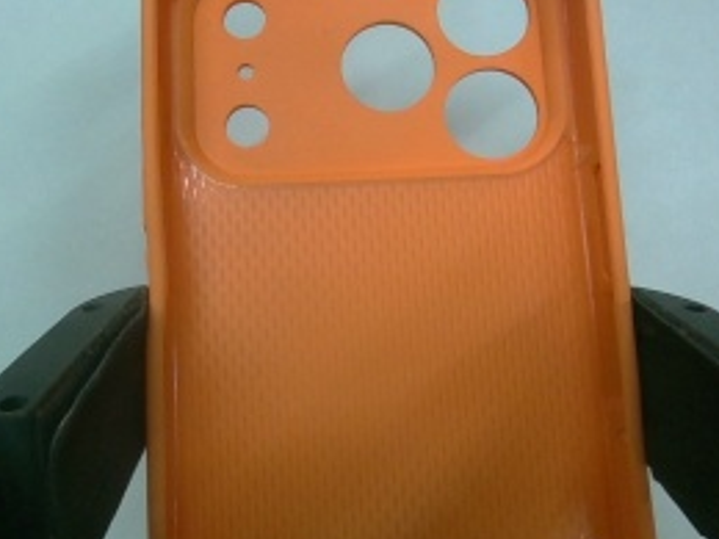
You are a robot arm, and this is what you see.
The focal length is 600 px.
The direct distance between point (103, 418) and the orange phone case located at (391, 297) works out to 4.4 cm.
The distance from the camera to point (300, 363) is 8.9 cm.
The orange phone case located at (391, 297) lies at roughly 9.1 cm from the camera.
From the viewpoint of this photo, point (380, 169) is 9.5 cm away.
Looking at point (604, 67) and point (358, 64), what sits nearer the lens is point (604, 67).
